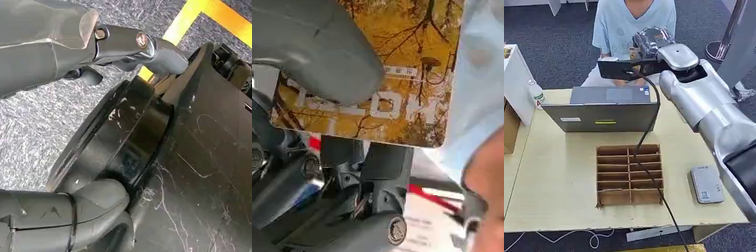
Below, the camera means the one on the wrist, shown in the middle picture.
Answer this for the image: pixel 503,129 closer to the camera than pixel 259,114?
A: Yes
B: No
B
Pixel 491,180: more than 320 millimeters from the lens or not?
A: No
B: Yes
B
Find the distance between pixel 491,180 and pixel 503,129.
A: 47 millimeters
B: 82 millimeters
B
Camera-to-pixel 479,22 range?
A: 669 millimeters
B: 1159 millimeters
A
From where this photo was taken, how far away is pixel 499,62?
A: 1209 millimeters
B: 645 millimeters
C: 2265 millimeters
B
Please compute the straight-line distance between pixel 499,62 and pixel 259,114.
A: 549 millimeters
B: 884 millimeters
A
